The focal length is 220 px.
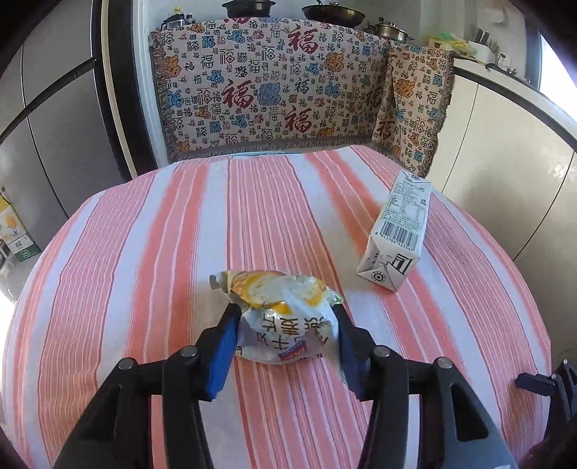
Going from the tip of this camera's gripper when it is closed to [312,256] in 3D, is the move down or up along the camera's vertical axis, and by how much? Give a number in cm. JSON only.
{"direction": "up", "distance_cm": 2.9}

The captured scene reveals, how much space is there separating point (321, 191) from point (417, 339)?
6.98 inches

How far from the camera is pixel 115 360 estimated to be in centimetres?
10.8

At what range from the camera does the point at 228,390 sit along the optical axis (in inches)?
4.28

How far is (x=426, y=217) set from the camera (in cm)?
14.8

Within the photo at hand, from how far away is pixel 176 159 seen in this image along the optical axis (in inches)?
30.18

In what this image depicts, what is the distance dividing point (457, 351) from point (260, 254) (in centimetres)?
18.3

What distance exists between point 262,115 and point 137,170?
0.531 m

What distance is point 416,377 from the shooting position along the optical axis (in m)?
0.064

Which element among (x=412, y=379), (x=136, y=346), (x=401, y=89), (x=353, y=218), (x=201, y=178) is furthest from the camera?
(x=401, y=89)

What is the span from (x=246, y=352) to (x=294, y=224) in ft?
0.406

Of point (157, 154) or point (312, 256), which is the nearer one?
point (312, 256)

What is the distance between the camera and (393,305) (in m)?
0.152

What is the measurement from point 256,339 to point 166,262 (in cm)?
11.3

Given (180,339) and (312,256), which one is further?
(312,256)

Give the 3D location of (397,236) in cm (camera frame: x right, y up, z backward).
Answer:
(7.5, 0.9, -13.5)

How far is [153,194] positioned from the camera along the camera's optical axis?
0.758 ft

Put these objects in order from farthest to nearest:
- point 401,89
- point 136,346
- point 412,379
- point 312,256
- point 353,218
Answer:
point 401,89 → point 353,218 → point 312,256 → point 136,346 → point 412,379

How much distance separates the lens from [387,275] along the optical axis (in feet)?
0.497

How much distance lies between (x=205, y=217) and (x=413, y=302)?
201mm

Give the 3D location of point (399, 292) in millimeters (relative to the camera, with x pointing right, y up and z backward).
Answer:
(92, -34, -159)

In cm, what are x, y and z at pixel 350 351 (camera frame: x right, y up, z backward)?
(2.6, -4.1, -7.9)

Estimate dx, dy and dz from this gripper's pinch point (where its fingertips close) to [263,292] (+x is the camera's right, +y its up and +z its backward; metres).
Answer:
(-0.010, 0.015, 0.027)

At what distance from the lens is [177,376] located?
0.060 metres

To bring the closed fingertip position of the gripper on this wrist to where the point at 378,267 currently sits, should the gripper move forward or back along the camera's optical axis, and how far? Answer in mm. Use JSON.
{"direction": "forward", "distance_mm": 21}

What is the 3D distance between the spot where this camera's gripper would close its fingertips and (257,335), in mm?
33
